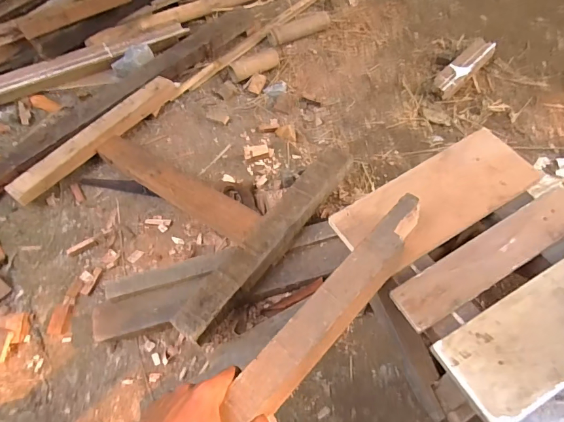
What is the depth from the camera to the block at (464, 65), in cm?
107.2
